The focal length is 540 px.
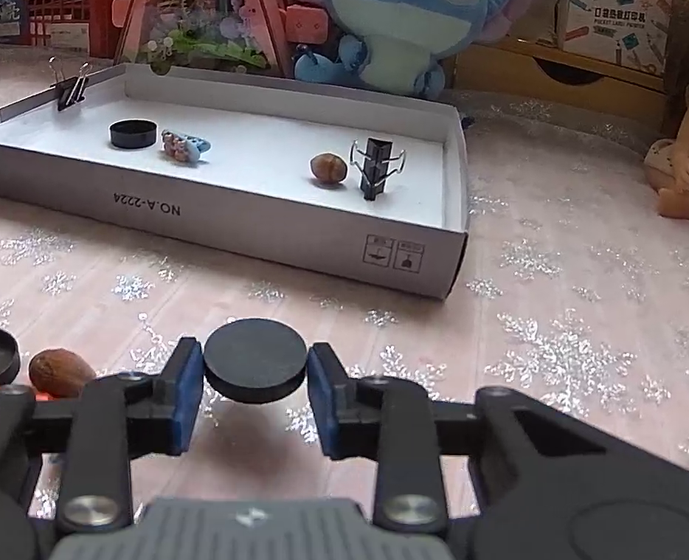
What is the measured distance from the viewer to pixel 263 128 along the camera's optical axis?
0.420m

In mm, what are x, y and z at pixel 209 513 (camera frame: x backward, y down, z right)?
(-58, 27, -14)

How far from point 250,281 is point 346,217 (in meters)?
0.052

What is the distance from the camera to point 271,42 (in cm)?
44.4

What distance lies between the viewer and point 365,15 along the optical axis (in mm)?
419

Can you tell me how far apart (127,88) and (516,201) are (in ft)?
1.147

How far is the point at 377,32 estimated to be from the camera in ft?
1.395

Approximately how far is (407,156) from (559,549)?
37.0 centimetres

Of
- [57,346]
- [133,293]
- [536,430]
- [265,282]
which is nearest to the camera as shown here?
[536,430]

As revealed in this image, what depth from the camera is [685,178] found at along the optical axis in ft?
1.221

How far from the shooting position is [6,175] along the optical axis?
0.262m

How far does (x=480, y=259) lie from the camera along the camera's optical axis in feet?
0.963

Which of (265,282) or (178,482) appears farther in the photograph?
(265,282)

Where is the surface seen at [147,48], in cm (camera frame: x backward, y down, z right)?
(-46.9, -22.2, -18.5)

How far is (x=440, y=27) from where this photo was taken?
1.366 feet

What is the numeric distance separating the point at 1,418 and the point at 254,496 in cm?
10.0

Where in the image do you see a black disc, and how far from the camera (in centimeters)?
(255, 364), 14.2 centimeters

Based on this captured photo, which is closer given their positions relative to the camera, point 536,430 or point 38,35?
point 536,430
